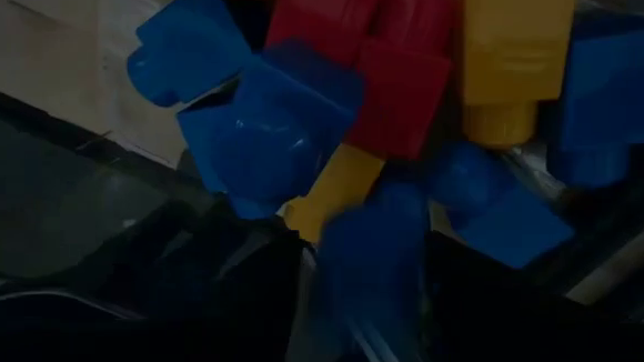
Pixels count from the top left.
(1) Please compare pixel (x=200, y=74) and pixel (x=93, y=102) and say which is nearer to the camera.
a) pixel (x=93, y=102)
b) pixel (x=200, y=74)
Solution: b
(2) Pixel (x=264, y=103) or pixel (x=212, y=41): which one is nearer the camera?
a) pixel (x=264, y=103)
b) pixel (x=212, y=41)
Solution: a
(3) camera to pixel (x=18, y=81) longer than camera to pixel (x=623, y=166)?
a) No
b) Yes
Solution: b
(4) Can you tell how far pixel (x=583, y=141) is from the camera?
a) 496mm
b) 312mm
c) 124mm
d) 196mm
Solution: c
